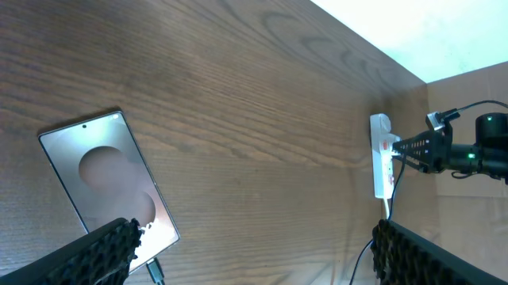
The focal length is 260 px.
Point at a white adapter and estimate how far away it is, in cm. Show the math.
Location: (383, 138)
Edge pixels: (384, 114), (388, 198)
Apparent size = sqrt((388 - 384)^2 + (198 - 114)^2) = 84 px
True size ≈ 20.4 cm
Distance = focal length * true size / apparent size = 260 * 20.4 / 84 = 63.1 cm
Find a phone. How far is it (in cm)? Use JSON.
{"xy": [90, 147], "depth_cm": 25.5}
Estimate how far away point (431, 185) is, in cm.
87.6
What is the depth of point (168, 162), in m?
0.314
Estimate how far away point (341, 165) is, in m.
0.545
